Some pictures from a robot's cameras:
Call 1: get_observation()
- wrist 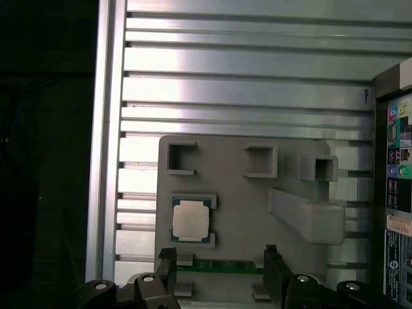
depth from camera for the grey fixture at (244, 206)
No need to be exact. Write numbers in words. three hundred twenty-four millimetres
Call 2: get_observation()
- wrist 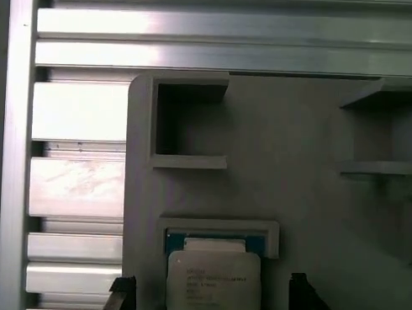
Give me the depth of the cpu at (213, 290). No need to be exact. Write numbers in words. one hundred fifty-four millimetres
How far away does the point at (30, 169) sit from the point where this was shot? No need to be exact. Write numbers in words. one hundred seventy-four millimetres
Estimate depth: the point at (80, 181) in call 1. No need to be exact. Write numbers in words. one thousand one hundred sixty-seven millimetres
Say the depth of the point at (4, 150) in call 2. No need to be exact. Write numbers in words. one hundred seventy-three millimetres
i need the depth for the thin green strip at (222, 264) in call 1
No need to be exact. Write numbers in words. three hundred fourteen millimetres
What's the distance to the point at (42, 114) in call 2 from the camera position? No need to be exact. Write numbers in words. one hundred seventy-five millimetres
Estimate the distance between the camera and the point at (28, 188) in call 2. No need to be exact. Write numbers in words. one hundred seventy-four millimetres
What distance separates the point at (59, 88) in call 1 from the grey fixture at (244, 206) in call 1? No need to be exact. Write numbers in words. one thousand one hundred eighty-two millimetres
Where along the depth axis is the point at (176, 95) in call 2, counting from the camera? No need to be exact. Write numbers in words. one hundred fifty-three millimetres
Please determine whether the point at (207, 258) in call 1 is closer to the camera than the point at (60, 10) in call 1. yes
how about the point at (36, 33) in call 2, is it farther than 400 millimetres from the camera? no
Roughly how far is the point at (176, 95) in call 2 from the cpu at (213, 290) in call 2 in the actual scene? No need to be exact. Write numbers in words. ninety-two millimetres
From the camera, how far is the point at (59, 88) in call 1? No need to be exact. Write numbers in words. one thousand one hundred seventy-six millimetres
